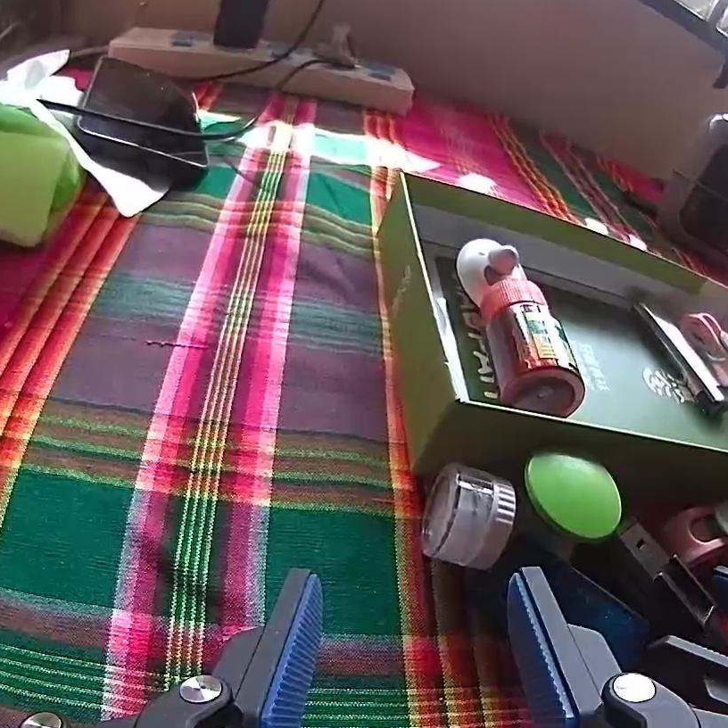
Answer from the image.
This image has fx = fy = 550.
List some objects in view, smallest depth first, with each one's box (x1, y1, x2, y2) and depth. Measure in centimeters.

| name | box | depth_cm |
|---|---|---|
| green round lid | [524, 453, 622, 541] | 15.0 |
| red bottle | [479, 275, 584, 418] | 18.0 |
| white power strip | [109, 28, 415, 114] | 31.8 |

